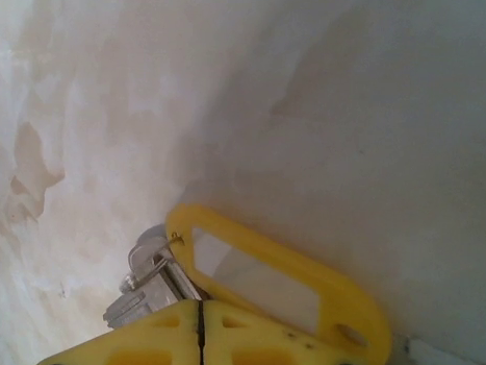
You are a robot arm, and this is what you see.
If this image were rotated 180 degrees, on which side of the small key at column 141, row 276 would the yellow tag at column 259, row 277 be, left or right?
Left

If an object at the centre and the small key at column 141, row 276 were listed from right to left, would the small key at column 141, row 276 be listed after or before the centre object?
After

